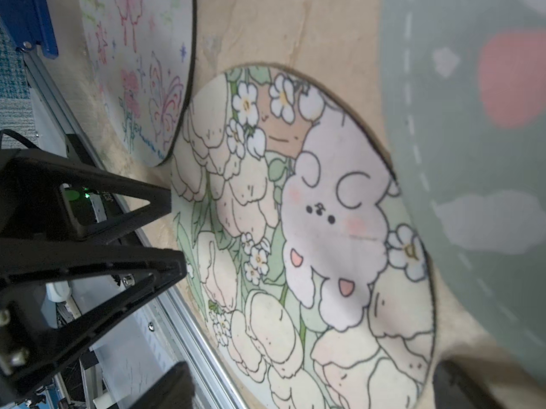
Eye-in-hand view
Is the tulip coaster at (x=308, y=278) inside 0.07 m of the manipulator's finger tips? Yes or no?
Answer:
Yes.
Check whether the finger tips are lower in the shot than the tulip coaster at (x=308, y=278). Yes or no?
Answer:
Yes.
